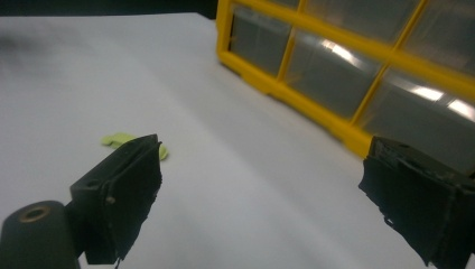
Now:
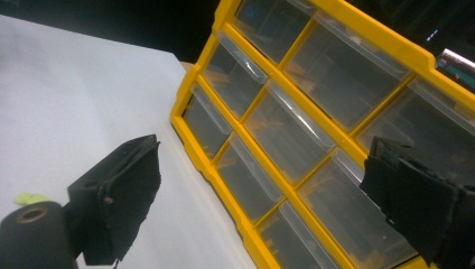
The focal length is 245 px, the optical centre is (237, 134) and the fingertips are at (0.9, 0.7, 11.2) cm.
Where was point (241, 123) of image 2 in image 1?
[300, 12]
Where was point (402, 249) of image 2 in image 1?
out of view
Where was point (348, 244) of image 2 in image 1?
out of view
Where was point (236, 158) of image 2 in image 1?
[307, 56]
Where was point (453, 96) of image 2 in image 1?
out of view
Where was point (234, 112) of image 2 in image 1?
[286, 6]
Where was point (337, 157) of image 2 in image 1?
out of view
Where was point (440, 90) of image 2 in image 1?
out of view
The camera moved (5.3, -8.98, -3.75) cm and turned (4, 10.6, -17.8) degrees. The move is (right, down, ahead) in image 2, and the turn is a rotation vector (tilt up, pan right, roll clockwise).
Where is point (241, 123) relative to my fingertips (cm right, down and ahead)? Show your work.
In image 1: (300, 12)
Lens distortion: small
With the camera's turn undone = (300, 12) rotated by (-4, -10.6, 17.8) degrees = (282, 53)
Shift in y = 53 - 123 = -70 px
Pixels from centre = 53 - 134 = -81 px
Depth = (focal length * move down - pixels from centre * move ahead) / shift = (245 * (-8.98) - (-81) * (-3.75)) / (-70) = (-2200.1 - 303.75) / (-70) = -2503.85 / (-70) = 35.8 cm
Right of the camera = (x - centre x) * depth / focal length = (241 - 237) * 35.8 / 245 = 0.6 cm
Down from the camera = (y - centre y) * depth / focal length = (123 - 134) * 35.8 / 245 = -1.6 cm
From the fingertips = (right, down, depth) - fingertips = (0.6, -1.6, 35.8) - (0.9, 0.7, 11.2) = (-0.3, -2.3, 24.6) cm
Is that point where the fingertips would close? no
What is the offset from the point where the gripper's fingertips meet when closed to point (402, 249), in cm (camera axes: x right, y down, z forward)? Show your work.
In image 1: out of view, so can't triangulate
Depth by eye ~ 22.7 cm
Right of the camera ~ 15.6 cm
Down from the camera ~ 10.8 cm
From the fingertips = (right, down, depth) - fingertips = (15.6, 10.8, 22.7) - (0.9, 0.7, 11.2) = (14.7, 10.1, 11.5) cm
Is that point where the fingertips would close? no
